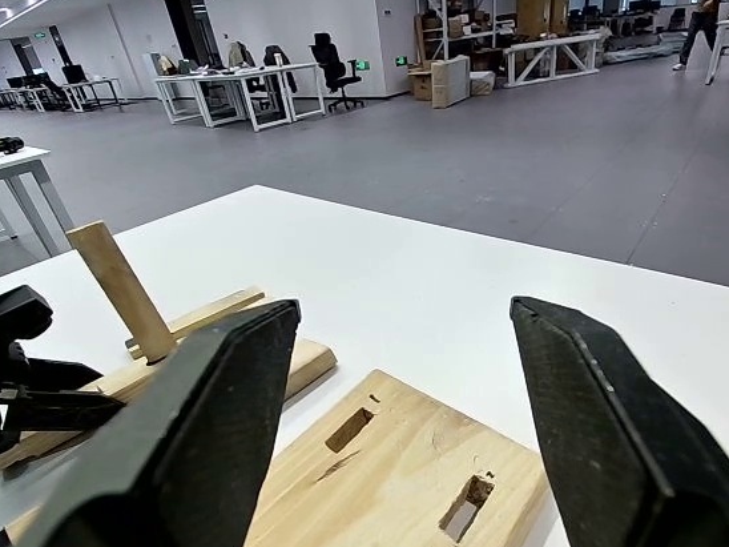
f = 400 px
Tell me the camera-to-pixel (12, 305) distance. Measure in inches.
I'd estimate 11.2in.

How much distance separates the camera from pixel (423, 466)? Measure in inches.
That's 8.8in.

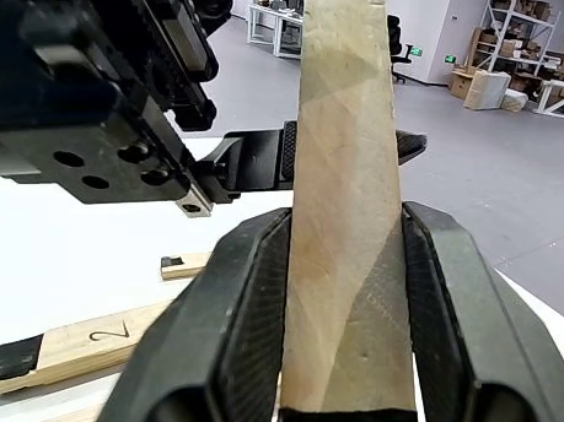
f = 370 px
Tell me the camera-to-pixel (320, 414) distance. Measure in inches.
I'd estimate 3.0in.

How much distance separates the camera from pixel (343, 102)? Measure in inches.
That's 4.2in.

